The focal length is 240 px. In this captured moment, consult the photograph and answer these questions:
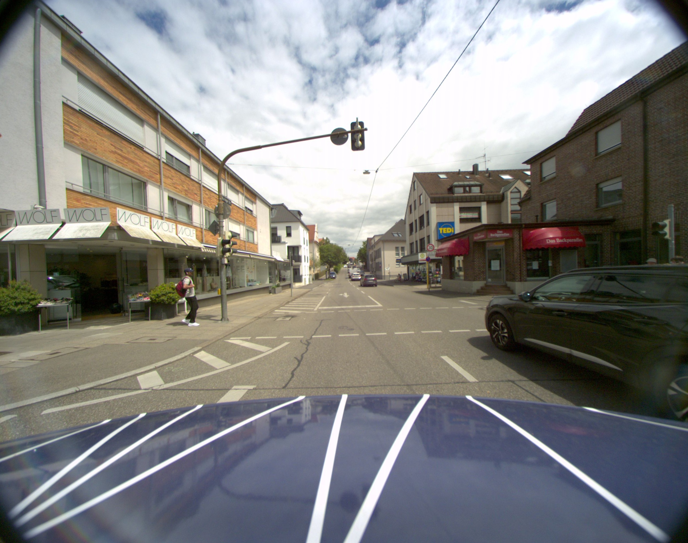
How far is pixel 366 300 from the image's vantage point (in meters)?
15.2

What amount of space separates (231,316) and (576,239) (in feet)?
55.5

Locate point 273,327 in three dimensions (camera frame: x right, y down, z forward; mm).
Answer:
(-2410, 1790, 8092)

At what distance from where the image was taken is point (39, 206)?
275 inches

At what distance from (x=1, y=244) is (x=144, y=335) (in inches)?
162

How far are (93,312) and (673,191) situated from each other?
25746 mm

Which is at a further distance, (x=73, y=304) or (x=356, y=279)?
(x=356, y=279)

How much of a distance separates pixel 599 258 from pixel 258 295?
21295 millimetres

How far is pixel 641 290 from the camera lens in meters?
2.57

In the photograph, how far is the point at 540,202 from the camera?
1790cm

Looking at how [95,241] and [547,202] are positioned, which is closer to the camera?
[95,241]

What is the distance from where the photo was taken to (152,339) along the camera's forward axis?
6.36 m

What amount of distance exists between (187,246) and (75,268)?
11.7 meters

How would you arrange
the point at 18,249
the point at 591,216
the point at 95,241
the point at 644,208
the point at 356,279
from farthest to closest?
the point at 356,279 → the point at 591,216 → the point at 644,208 → the point at 18,249 → the point at 95,241

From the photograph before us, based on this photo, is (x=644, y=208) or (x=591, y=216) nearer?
(x=644, y=208)

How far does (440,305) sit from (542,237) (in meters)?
6.63

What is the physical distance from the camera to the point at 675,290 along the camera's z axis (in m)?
2.28

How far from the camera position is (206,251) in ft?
35.1

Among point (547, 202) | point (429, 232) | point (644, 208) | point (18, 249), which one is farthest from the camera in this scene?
point (429, 232)

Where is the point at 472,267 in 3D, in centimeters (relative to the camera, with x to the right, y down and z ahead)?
(792, -39, 1505)

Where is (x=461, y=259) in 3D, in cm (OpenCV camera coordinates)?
(907, -115, 1894)

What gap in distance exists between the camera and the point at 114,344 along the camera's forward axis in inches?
234

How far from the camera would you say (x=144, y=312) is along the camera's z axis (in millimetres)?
9402
